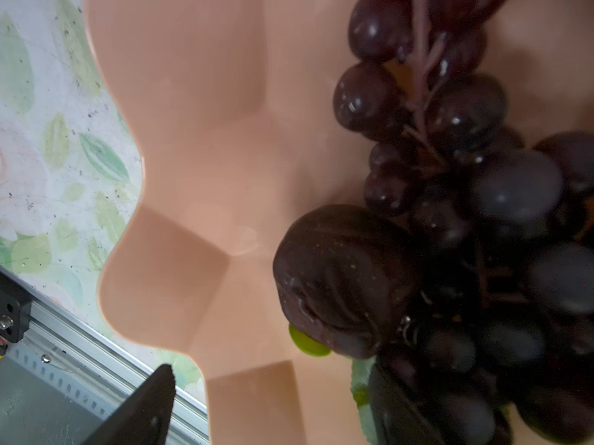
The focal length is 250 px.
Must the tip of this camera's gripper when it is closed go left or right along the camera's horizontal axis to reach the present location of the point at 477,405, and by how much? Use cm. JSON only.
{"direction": "right", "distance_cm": 6.4}

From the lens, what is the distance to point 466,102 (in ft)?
0.233

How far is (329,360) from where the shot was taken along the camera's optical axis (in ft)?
0.475

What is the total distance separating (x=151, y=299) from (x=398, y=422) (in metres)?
0.096

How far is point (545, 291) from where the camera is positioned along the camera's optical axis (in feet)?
0.235

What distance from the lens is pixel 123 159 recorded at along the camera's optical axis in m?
0.144

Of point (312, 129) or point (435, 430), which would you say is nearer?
point (435, 430)

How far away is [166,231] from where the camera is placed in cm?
9.7

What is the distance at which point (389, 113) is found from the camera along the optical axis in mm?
78

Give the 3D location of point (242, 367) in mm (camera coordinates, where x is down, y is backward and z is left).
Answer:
(74, -129, 30)

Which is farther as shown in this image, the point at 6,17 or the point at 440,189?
the point at 6,17

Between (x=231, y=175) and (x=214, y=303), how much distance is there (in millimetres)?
60

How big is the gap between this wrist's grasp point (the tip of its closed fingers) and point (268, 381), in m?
0.053

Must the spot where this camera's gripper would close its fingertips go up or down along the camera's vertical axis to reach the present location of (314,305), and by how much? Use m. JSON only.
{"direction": "up", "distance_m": 0.027}

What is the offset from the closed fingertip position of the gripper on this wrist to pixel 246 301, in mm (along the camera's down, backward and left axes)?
(-16, -38, 16)

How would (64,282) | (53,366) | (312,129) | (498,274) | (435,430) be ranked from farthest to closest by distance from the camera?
(53,366)
(64,282)
(312,129)
(498,274)
(435,430)

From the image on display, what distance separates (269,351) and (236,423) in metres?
0.036

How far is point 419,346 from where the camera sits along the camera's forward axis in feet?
0.287

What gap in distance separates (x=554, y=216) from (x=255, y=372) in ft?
0.442

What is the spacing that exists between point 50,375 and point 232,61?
1.181 feet

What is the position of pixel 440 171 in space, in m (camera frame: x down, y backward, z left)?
(-0.015, -0.084, -0.044)

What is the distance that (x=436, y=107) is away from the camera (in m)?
0.074

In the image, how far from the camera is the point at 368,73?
0.076m

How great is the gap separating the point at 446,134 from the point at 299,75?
0.055m

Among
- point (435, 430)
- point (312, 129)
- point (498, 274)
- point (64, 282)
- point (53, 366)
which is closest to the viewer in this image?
point (435, 430)

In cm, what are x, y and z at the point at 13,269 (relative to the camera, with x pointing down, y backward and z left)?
(3.8, -19.3, 25.0)

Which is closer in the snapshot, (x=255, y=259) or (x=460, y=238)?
(x=460, y=238)
